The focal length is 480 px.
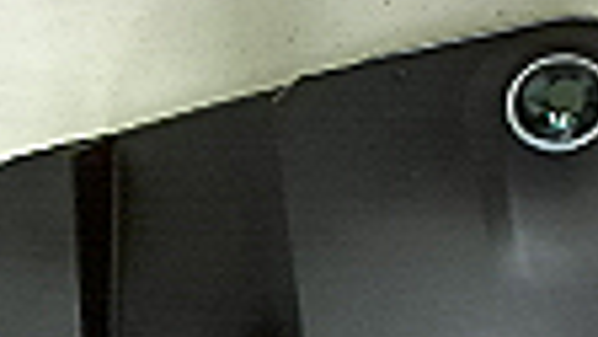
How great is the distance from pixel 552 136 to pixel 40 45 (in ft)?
2.543

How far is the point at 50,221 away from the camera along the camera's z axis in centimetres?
41.2

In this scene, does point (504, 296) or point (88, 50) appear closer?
point (504, 296)

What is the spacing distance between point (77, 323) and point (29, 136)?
0.509 meters

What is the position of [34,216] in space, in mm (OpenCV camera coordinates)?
(-226, 42, 420)

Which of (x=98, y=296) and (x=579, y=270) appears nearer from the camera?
(x=579, y=270)

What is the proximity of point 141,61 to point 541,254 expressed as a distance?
609 millimetres

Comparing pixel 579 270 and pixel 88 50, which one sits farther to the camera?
pixel 88 50

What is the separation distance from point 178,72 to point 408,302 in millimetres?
512

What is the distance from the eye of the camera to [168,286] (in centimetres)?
39.6

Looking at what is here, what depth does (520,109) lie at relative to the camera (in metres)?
0.266

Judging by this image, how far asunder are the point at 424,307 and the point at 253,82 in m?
0.434

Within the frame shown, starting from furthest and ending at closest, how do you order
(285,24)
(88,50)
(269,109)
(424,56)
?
1. (88,50)
2. (285,24)
3. (269,109)
4. (424,56)

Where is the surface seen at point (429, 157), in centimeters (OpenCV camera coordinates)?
(7.9, -0.6, 28.9)

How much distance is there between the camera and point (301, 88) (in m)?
0.326

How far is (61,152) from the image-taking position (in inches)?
16.55

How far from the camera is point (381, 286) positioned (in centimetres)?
29.2

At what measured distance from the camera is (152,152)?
432 mm

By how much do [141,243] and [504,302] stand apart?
29.1 cm

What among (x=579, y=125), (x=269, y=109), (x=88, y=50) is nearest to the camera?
(x=579, y=125)

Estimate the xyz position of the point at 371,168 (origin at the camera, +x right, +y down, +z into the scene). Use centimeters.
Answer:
(4.5, 0.0, 30.2)

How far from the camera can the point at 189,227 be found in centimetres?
40.0

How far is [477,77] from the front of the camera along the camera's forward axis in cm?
28.1
